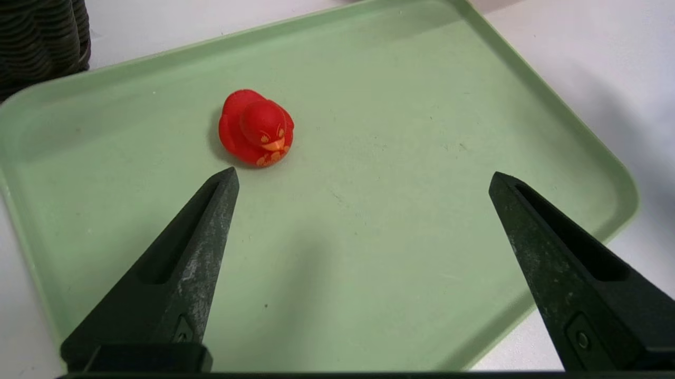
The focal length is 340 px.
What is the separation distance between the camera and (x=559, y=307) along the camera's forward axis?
0.083 m

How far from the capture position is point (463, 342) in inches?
7.81

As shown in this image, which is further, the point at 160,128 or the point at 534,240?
the point at 160,128

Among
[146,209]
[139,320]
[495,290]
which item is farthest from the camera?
[495,290]

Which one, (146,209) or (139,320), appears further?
(146,209)

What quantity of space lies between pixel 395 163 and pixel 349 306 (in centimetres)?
10.4

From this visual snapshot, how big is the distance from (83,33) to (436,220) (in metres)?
0.250

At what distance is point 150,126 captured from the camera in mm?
217

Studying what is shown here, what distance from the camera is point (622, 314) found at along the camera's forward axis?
66 mm

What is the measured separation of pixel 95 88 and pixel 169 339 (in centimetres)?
21.5

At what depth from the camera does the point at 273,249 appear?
0.654ft

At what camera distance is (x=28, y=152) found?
19.4 centimetres

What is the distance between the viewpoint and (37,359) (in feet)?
0.518

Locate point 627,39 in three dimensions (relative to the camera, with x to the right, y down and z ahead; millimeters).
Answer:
(326, -171, 377)

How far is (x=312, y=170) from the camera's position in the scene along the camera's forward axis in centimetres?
22.7

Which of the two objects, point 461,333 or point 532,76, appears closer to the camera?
point 461,333

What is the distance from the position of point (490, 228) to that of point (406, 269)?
2.84 inches

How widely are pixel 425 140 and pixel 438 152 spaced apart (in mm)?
14

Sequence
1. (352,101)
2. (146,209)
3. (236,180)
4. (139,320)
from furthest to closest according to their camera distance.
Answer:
(352,101)
(146,209)
(236,180)
(139,320)

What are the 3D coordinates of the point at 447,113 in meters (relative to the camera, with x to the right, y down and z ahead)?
(0.089, -0.063, 0.273)

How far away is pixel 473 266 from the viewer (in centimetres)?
22.0

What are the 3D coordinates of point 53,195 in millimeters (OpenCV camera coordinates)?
(-158, 2, 188)

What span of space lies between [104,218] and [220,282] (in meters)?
0.074
